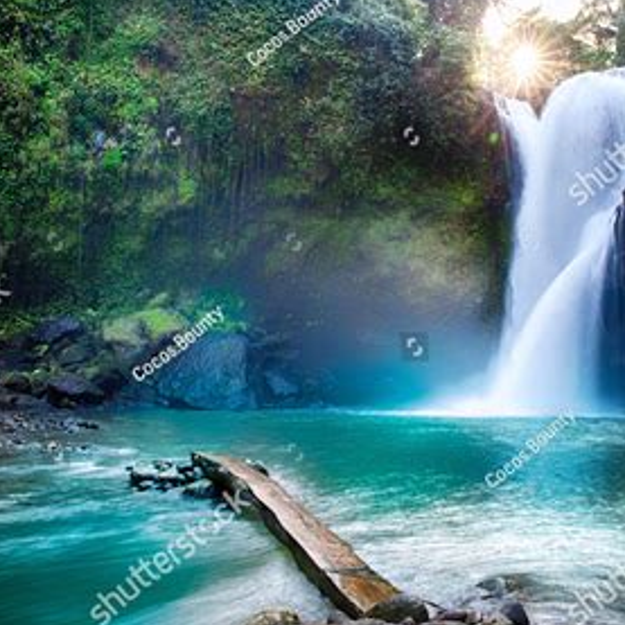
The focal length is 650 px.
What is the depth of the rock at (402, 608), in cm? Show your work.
Edges: (367, 611), (429, 612)
Physical size ≈ 33.0 cm
Size in the image = √((429 - 367)² + (612 - 611)²) = 62 px
Depth = focal length · physical size / size in the image = 650 · 33.0 / 62 = 346.0 cm
